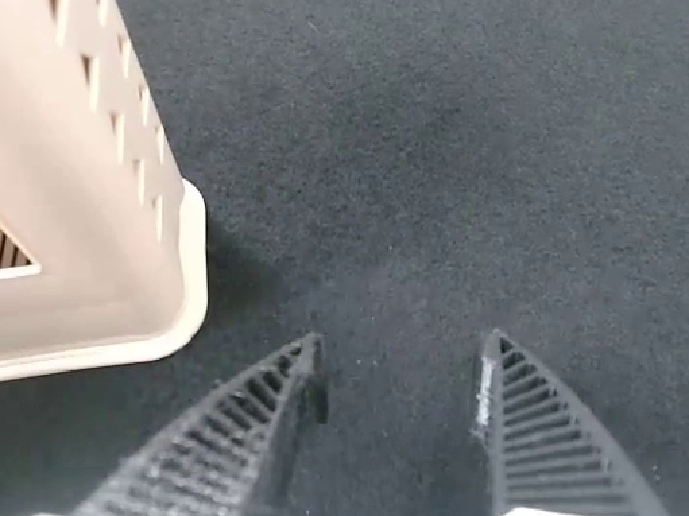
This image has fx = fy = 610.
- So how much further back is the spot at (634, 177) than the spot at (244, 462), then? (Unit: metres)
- About 0.117 m
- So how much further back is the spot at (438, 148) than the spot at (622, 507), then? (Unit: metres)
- About 0.123 m
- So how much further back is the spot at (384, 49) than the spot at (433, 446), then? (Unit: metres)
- About 0.073 m
